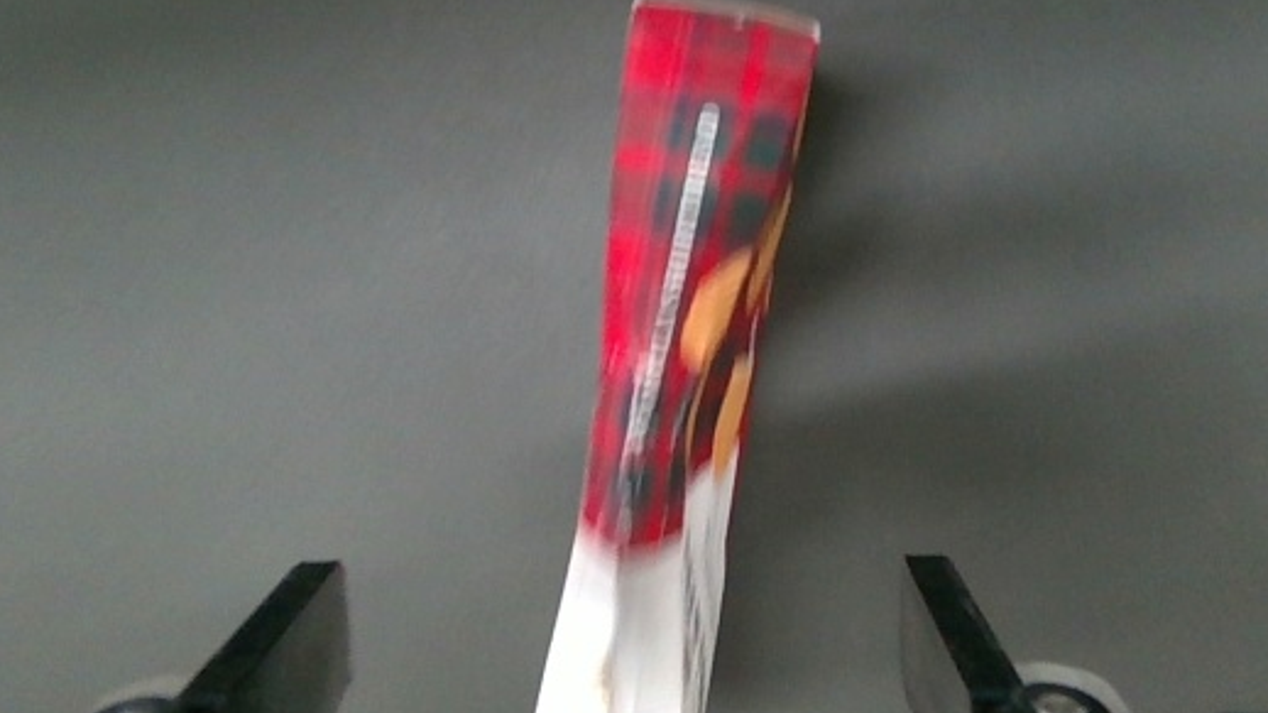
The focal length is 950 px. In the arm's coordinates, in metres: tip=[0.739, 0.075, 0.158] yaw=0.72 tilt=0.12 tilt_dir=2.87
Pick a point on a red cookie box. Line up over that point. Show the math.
Red cookie box: pixel (693, 302)
Where the gripper would land: (642, 493)
Error right in the picture ≈ 0.011 m
Error up in the picture ≈ 0.041 m
Picture right, in the arm's axes = (cos(yaw), sin(yaw)) = (cos(0.72), sin(0.72)) = (0.752, 0.659)
Picture up, in the arm's axes = (-sin(yaw), cos(yaw)) = (-0.659, 0.752)
Move = error right × picture right + error up × picture up = 0.011 × (0.752, 0.659) + 0.041 × (-0.659, 0.752) = (-0.019, 0.038) m
Goal = tip + move = (0.739, 0.075) + (-0.019, 0.038) = (0.720, 0.113) m
Length of the move = √((-0.019)² + 0.038²) = 0.042 m
Lined up to begin with (within 0.02 m)? 0.042 ≥ 0.02, so no
